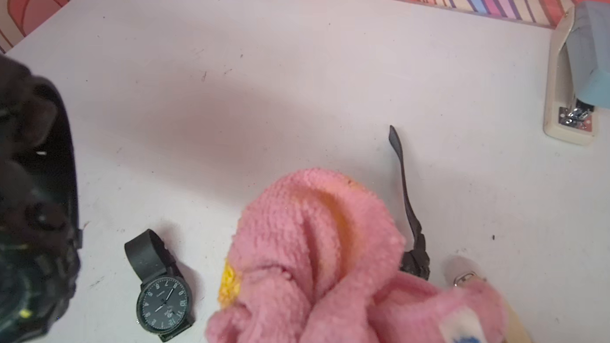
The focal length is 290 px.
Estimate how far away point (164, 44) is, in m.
0.39
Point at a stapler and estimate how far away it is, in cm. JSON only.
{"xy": [597, 73], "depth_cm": 23.5}
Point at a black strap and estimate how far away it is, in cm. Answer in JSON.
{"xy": [150, 259], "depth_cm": 23.2}
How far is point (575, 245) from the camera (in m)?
0.23
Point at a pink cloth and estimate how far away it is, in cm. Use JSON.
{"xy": [328, 327], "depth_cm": 7.3}
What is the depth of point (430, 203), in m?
0.26
